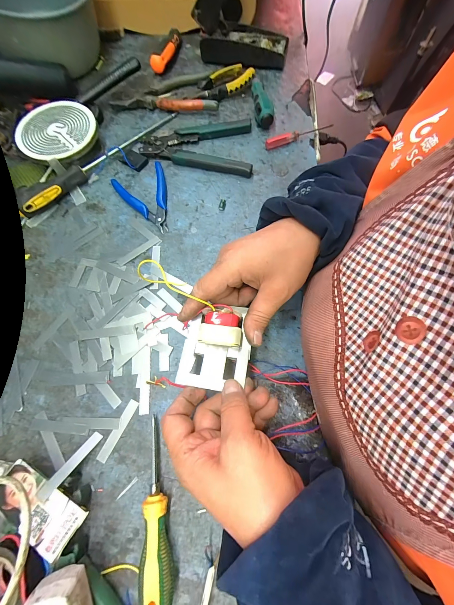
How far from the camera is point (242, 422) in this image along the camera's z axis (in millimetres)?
196

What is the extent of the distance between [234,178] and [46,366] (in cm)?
36.6

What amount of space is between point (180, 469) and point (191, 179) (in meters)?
0.382

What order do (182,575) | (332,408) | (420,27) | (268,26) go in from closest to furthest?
1. (332,408)
2. (182,575)
3. (268,26)
4. (420,27)

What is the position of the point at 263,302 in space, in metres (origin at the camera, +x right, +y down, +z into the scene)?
(0.035, 0.000, 0.246)

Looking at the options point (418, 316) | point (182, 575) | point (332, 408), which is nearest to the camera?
point (418, 316)

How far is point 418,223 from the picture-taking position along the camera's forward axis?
0.580ft

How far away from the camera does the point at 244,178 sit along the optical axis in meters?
0.398

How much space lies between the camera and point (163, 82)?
1.572ft

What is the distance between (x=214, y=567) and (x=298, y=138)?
562 millimetres

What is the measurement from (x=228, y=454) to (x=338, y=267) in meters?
0.172

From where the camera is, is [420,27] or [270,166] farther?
[420,27]

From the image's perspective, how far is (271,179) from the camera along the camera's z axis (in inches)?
15.61

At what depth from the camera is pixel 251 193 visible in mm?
389

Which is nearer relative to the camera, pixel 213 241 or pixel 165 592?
pixel 165 592

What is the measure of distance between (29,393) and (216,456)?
24.2cm

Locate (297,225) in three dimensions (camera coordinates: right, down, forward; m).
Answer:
(0.068, -0.075, 0.245)

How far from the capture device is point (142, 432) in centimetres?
27.8

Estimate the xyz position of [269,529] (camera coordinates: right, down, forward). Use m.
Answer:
(0.025, 0.136, 0.152)

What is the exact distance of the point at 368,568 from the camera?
0.517 feet

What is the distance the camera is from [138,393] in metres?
0.293

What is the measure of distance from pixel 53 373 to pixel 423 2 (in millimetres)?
2439
